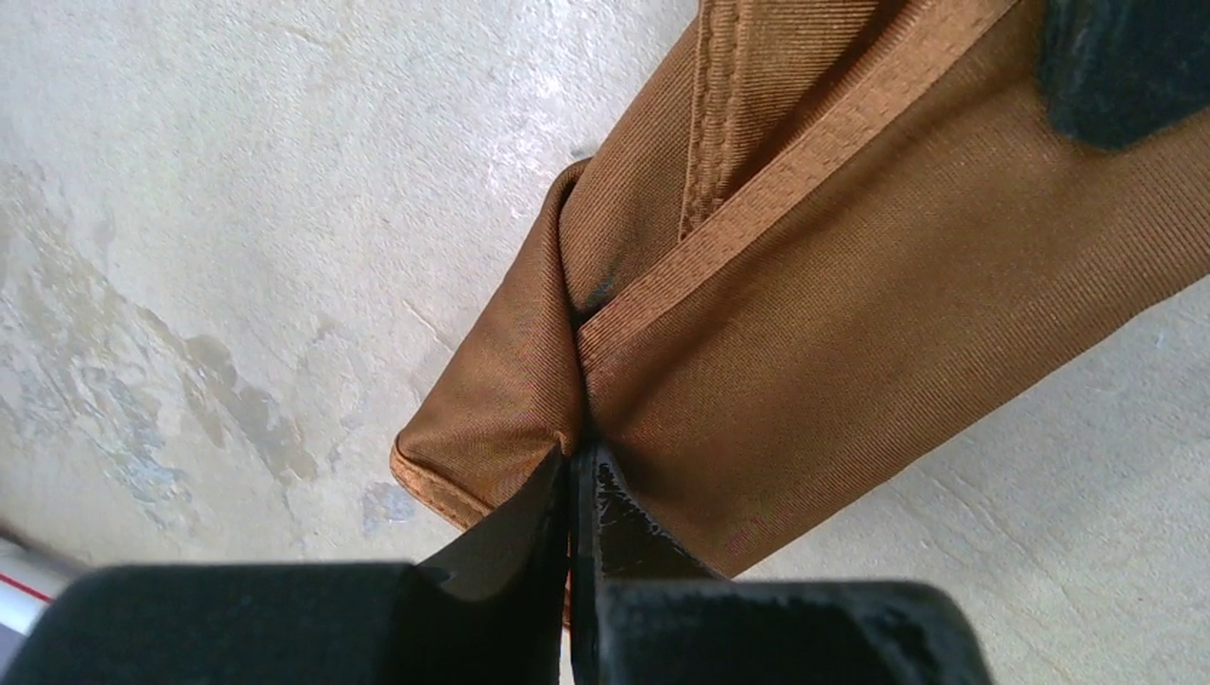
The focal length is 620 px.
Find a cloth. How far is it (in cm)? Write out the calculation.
Location: (834, 250)
Opposite edges: (657, 72), (909, 463)
Size in pixels = √((909 − 657)² + (463 − 72)²) = 465 px
Actual size ≈ 8.6 cm
Distance = focal length × actual size / size in pixels = 620 × 8.6 / 465 = 11.5 cm
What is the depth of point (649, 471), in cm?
13.9
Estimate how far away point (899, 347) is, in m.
0.109
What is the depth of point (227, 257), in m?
0.167
